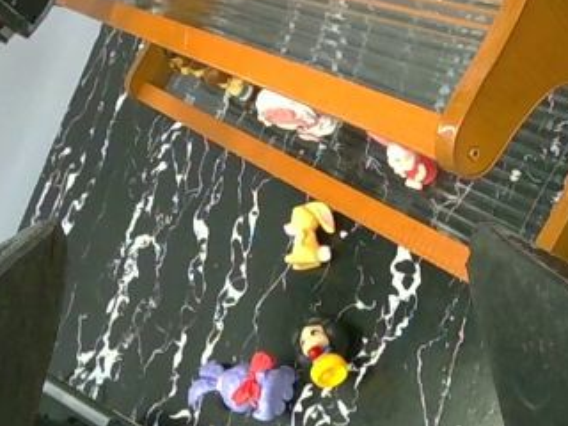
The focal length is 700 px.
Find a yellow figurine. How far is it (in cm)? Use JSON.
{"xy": [307, 252], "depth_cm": 51.8}
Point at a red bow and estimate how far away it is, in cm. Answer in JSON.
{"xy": [249, 391], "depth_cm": 48.3}
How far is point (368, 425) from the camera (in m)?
0.454
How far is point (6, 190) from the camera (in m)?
0.867
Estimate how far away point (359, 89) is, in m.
0.353
